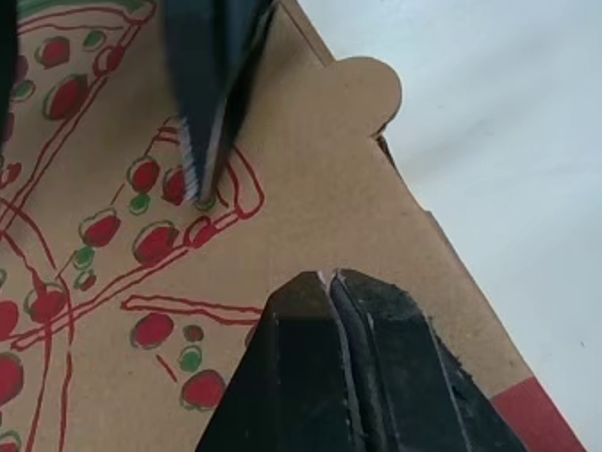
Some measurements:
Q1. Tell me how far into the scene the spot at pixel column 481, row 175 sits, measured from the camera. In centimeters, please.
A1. 20.4 cm

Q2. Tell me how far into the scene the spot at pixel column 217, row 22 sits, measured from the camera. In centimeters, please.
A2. 10.7 cm

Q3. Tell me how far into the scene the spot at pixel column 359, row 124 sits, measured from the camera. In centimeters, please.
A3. 12.2 cm

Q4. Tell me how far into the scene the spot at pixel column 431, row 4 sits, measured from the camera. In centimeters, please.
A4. 24.0 cm

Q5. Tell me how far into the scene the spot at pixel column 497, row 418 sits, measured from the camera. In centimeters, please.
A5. 6.7 cm

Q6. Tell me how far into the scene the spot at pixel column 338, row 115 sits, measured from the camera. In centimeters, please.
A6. 12.5 cm

